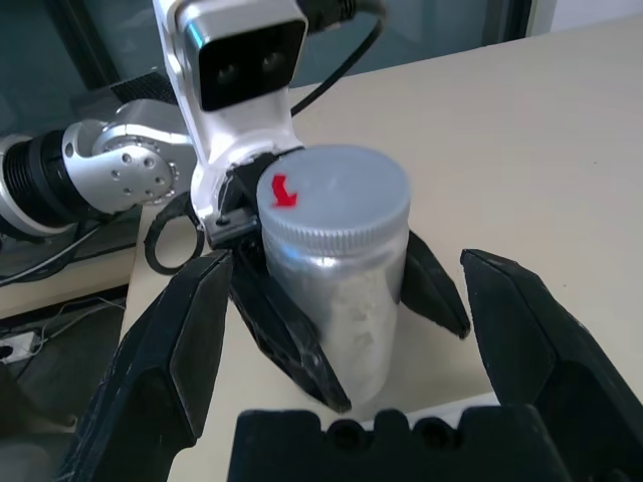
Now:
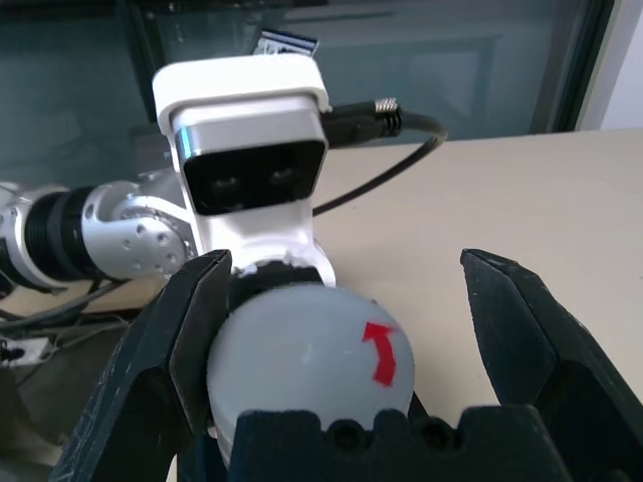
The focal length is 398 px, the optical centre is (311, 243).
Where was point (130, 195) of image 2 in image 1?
[105, 128]
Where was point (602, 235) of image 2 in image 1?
[560, 126]
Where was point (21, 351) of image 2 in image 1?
[9, 349]
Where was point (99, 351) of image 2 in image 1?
[90, 334]
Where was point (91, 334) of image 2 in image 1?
[78, 320]
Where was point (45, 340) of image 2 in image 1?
[31, 334]
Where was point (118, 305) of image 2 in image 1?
[100, 287]
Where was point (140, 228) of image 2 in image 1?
[125, 156]
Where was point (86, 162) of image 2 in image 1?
hidden
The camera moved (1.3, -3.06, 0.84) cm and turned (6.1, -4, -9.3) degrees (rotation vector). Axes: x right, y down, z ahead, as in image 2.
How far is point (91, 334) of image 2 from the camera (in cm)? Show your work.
Match in image 1: (78, 320)
Lens distortion: small
Without the rotation = (78, 320) rotated by (-6.1, 4, 9.3) degrees = (97, 325)
Shift in y = 325 - 334 = -9 px, too small to triangulate
Depth by eye: about 125.3 cm
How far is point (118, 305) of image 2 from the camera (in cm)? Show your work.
Match in image 1: (100, 287)
Lens distortion: small
Without the rotation = (100, 287) rotated by (-6.1, 4, 9.3) degrees = (124, 296)
Shift in y = 296 - 305 = -9 px, too small to triangulate
Depth by eye: about 127.6 cm
